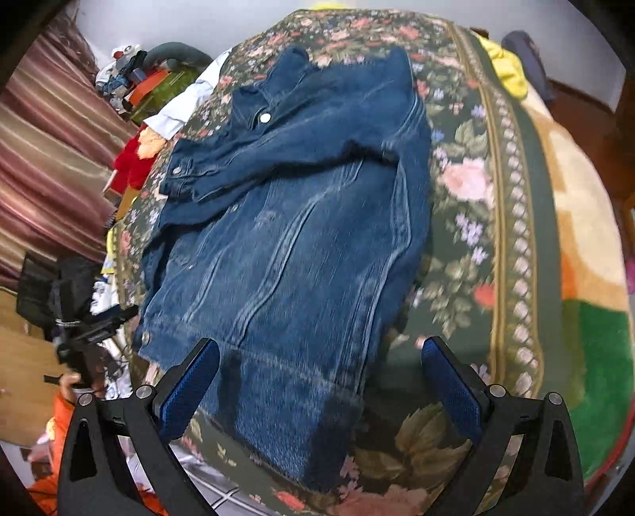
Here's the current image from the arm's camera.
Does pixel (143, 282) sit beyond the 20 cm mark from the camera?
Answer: yes
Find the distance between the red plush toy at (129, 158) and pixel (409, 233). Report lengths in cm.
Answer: About 82.2 cm, straight-line.
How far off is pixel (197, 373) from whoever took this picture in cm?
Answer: Depth: 8.4 cm.
